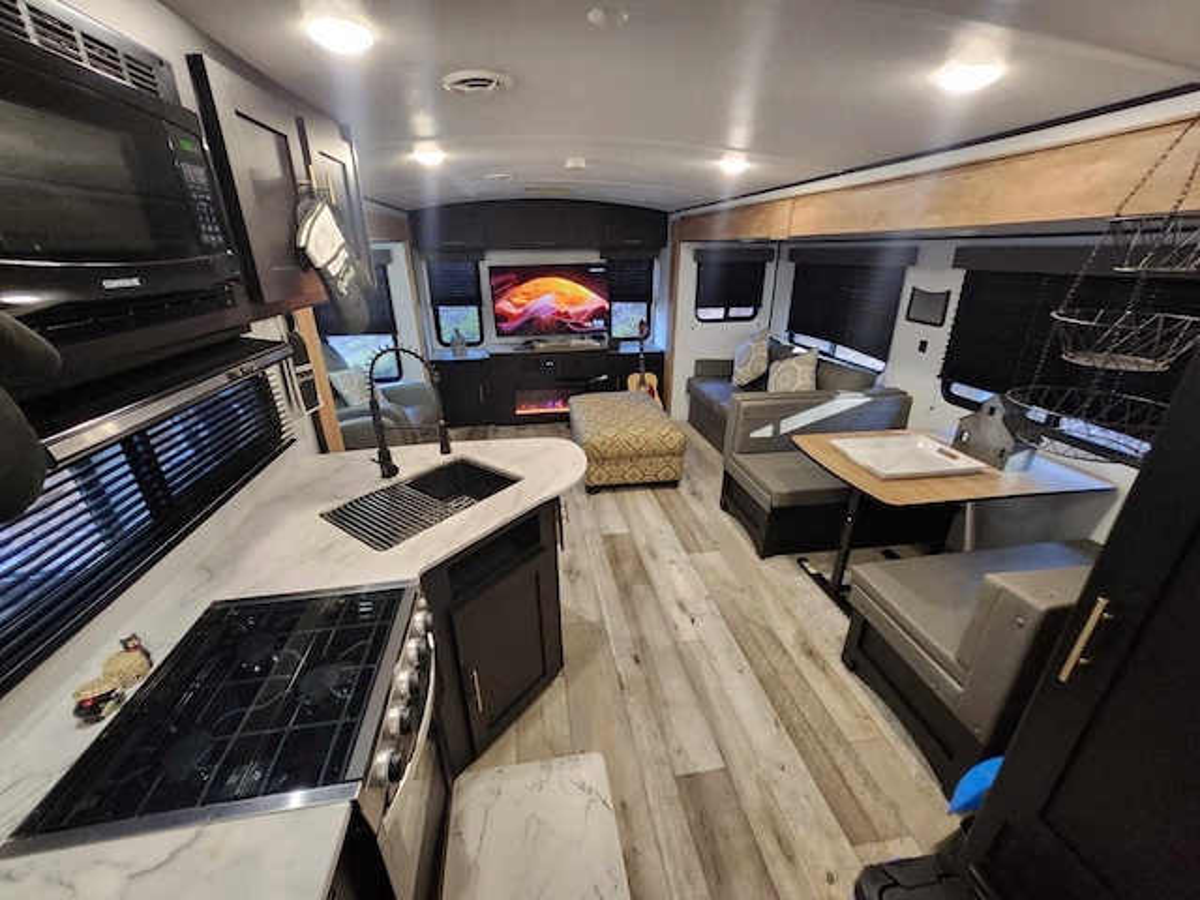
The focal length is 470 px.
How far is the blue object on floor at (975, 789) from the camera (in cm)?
125.0
